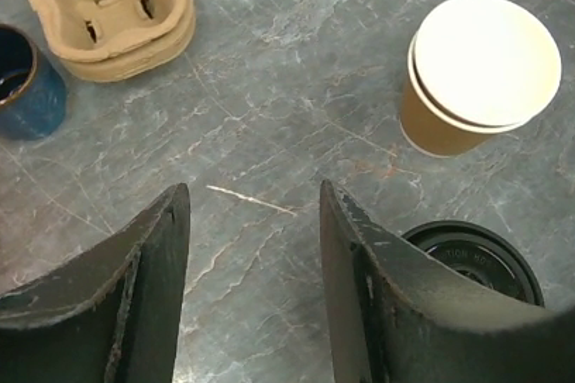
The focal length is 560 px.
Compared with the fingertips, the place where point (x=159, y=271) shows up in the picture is lower.
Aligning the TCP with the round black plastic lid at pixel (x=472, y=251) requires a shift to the right.
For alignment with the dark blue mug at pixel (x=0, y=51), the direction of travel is left.
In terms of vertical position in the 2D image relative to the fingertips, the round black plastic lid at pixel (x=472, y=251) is further down.
